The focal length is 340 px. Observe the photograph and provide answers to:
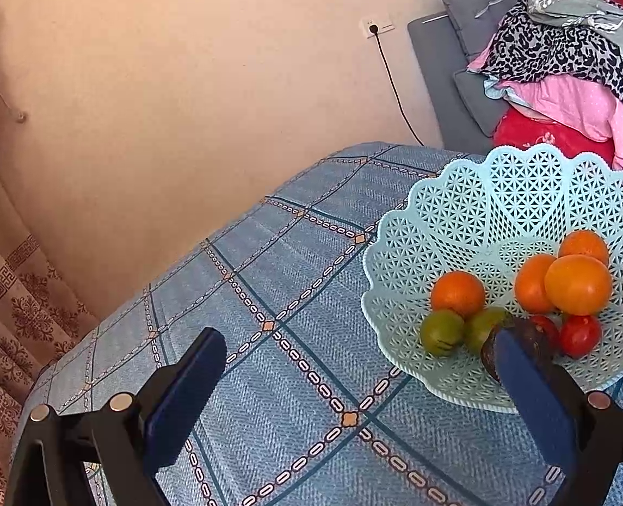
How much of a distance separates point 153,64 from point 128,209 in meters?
0.485

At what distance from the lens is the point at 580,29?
0.702 metres

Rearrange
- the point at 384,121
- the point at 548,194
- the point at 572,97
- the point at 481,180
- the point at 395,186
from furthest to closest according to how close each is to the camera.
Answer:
1. the point at 384,121
2. the point at 572,97
3. the point at 395,186
4. the point at 481,180
5. the point at 548,194

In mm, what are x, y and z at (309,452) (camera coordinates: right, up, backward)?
(-6, -135, -199)

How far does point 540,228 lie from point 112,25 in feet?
4.037

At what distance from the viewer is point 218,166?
1.107m

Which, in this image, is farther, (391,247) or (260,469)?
(391,247)

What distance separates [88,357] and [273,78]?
1.054 meters

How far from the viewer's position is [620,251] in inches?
6.25

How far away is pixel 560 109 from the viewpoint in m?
0.919

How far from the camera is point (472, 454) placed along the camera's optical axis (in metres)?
0.152

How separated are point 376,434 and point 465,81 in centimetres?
146.2

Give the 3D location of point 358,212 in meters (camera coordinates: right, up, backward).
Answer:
(0.053, 0.046, -0.377)

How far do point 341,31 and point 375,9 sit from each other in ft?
0.719

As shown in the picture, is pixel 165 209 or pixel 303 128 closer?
pixel 165 209

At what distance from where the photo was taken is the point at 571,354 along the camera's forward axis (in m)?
0.141

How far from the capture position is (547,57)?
0.880 meters

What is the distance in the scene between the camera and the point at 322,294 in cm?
31.4

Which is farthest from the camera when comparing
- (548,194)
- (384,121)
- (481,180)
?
(384,121)

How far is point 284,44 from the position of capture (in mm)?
1055

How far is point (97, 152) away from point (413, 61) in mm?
1360

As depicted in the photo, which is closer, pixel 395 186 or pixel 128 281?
pixel 395 186

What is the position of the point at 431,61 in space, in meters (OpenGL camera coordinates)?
(0.526, 0.877, -1.278)
